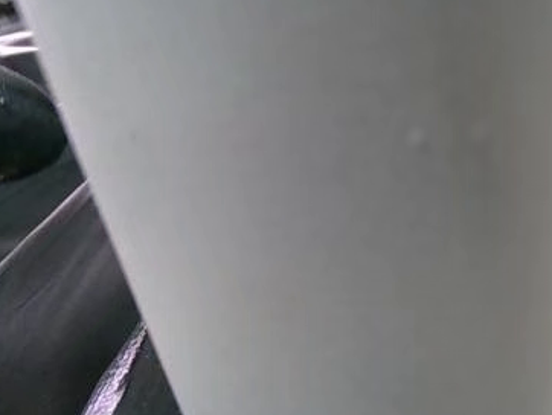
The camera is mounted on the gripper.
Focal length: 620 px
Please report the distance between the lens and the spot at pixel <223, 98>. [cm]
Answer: around 5.3 cm
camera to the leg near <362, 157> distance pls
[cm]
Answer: around 5.2 cm
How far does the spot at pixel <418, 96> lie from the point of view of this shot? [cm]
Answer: around 4.9 cm
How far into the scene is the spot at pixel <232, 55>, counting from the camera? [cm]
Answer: around 5.1 cm
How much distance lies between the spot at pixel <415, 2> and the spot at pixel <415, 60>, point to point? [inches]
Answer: around 0.2 in
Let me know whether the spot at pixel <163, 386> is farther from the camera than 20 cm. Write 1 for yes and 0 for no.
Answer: 0
